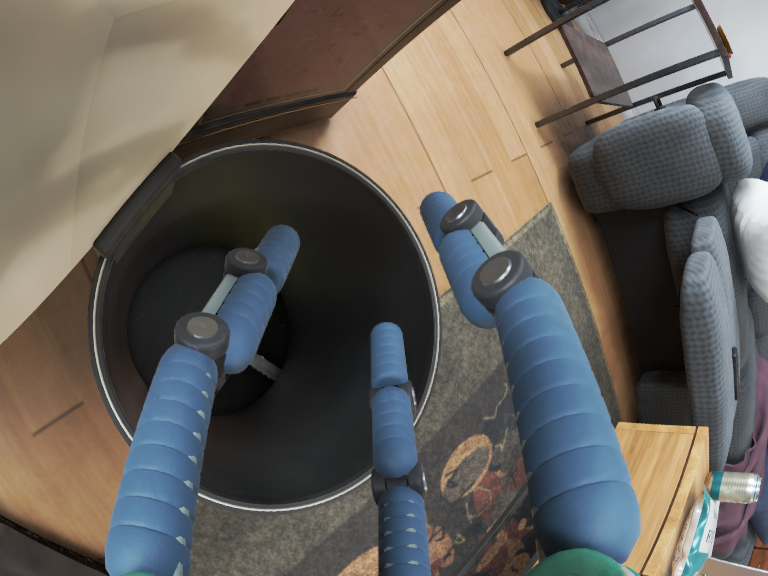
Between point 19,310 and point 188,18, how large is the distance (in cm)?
13.0

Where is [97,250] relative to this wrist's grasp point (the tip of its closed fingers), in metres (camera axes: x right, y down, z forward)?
(-0.145, -0.015, 0.006)

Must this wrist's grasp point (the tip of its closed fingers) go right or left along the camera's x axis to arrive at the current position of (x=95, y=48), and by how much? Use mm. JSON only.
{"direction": "left", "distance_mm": 63}

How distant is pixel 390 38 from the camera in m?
0.439

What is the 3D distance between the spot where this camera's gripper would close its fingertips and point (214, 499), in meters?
0.163

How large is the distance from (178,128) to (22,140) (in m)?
0.128

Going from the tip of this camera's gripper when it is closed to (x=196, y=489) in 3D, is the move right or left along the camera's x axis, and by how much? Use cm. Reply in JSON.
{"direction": "left", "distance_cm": 3.0}

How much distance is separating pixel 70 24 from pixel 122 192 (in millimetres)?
132

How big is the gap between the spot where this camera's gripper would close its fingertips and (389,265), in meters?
0.176

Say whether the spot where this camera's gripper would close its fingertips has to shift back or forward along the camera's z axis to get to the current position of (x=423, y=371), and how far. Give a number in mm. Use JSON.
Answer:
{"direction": "forward", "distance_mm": 140}

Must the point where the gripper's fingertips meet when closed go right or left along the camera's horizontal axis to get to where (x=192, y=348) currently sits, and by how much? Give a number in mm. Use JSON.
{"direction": "left", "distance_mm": 40}

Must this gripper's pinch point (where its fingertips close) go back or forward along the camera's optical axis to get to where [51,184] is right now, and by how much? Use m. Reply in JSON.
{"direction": "back", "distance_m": 0.076}

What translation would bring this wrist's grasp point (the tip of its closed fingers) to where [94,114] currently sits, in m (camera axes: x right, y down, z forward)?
(-0.080, -0.047, -0.078)

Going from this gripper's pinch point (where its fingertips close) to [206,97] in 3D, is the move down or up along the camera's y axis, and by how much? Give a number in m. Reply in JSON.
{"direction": "up", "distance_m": 0.097}

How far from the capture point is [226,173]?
0.268 metres

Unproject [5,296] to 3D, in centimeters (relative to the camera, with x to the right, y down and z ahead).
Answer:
(-13.5, 0.3, 9.7)

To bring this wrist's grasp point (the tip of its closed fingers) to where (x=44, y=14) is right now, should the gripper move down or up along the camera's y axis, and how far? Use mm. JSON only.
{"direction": "up", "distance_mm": 46}

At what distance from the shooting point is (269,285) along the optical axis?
0.126 m

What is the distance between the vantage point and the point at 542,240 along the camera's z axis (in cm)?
100.1

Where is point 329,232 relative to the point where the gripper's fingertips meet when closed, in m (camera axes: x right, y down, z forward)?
(-0.045, -0.048, 0.207)
